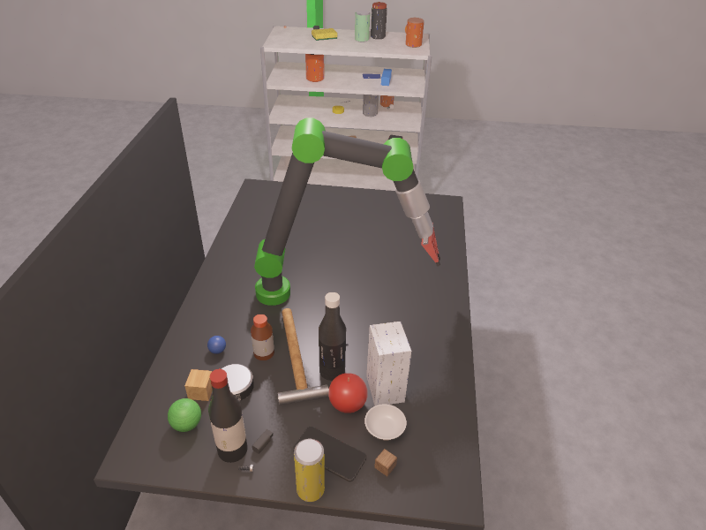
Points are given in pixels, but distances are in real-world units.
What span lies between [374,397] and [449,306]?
0.379m

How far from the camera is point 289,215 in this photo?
131.5 cm

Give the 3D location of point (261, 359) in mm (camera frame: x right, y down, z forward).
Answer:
(-214, 220, 1328)

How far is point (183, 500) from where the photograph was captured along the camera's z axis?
1.798m

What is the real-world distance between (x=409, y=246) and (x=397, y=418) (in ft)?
2.017

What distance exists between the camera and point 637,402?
2.137 m

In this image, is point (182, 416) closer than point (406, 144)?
Yes

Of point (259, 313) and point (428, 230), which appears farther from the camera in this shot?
point (259, 313)

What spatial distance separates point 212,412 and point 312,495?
24.0 cm

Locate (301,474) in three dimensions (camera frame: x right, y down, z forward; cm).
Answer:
(-9.2, 37.3, 101.0)

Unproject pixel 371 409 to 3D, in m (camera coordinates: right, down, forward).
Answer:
(0.040, 0.306, 1.203)

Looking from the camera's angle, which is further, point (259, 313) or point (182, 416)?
point (259, 313)

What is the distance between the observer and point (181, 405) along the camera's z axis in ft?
3.766

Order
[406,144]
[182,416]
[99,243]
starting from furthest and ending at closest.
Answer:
[99,243] → [406,144] → [182,416]

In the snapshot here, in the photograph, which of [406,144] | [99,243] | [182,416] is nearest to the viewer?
[182,416]

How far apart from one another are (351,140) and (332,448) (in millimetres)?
646

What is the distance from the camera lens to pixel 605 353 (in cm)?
232.1

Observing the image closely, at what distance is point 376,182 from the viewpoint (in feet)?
9.673

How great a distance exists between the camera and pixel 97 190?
1.389m

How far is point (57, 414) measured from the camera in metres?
1.307

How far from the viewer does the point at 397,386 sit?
1.208 m

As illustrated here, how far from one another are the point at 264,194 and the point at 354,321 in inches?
25.65

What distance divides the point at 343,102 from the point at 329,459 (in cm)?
213.4
